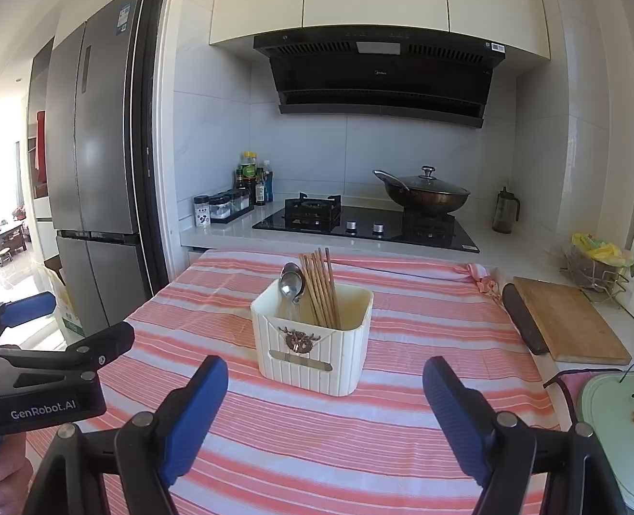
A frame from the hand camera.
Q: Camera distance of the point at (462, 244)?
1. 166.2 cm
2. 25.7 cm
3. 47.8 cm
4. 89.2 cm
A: 4.
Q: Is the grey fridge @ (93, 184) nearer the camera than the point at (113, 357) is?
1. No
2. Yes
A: 1.
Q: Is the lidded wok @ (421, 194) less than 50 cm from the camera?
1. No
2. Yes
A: 1.
